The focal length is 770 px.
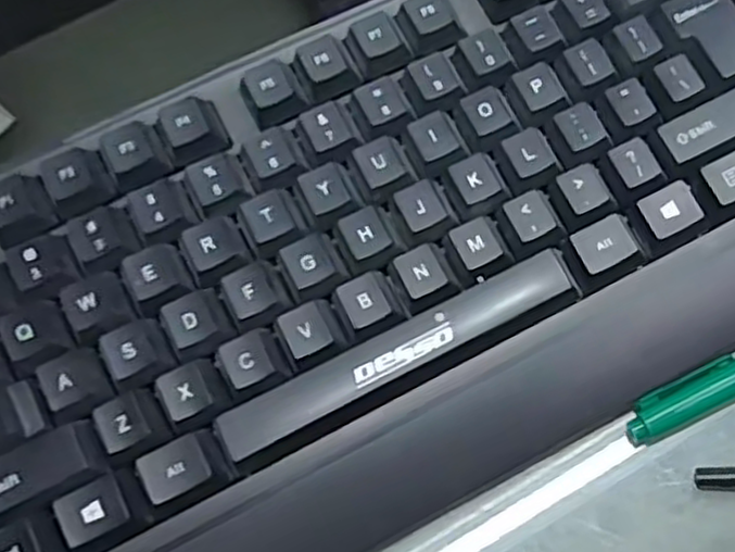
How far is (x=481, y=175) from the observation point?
244 millimetres

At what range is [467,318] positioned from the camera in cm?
22.9

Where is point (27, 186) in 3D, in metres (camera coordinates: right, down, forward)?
(-0.099, -0.026, 0.272)

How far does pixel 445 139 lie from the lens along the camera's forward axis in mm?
250

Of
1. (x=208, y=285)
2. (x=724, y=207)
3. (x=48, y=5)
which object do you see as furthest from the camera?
(x=48, y=5)

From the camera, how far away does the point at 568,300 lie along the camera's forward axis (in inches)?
9.08

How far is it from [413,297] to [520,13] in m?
0.105

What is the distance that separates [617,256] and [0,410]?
0.606 ft

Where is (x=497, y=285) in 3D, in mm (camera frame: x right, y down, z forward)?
(41, 3, 232)

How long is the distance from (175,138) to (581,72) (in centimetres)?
13.1

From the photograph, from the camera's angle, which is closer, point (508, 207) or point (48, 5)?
point (508, 207)

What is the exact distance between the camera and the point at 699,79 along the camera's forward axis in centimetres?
23.9

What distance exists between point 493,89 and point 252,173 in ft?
0.266

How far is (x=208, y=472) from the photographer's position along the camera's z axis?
0.765 ft

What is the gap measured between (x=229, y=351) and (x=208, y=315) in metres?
0.014

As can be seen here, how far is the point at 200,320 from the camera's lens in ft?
0.815

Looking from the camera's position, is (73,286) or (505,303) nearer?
(505,303)

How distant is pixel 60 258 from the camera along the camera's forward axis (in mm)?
264

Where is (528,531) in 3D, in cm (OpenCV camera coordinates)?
(5.0, 8.1, 23.2)

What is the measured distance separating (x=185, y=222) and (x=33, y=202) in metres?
0.047

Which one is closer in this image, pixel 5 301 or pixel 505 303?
pixel 505 303

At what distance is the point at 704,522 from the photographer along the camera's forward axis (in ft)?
0.712

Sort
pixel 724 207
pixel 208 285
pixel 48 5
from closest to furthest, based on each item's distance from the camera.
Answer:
pixel 724 207
pixel 208 285
pixel 48 5
